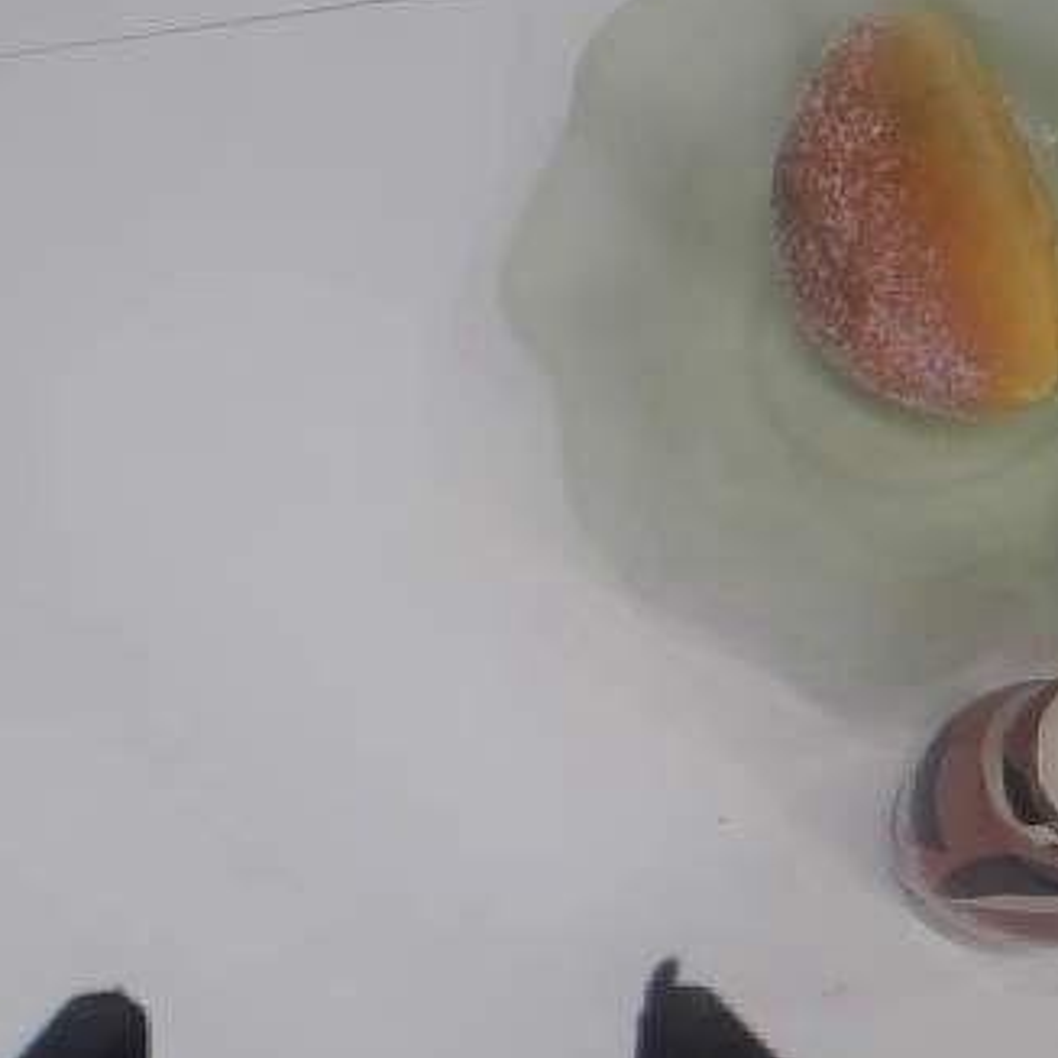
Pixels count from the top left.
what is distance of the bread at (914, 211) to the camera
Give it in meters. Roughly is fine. Depth: 0.39m.
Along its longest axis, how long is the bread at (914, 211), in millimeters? Roughly 104mm at its longest.
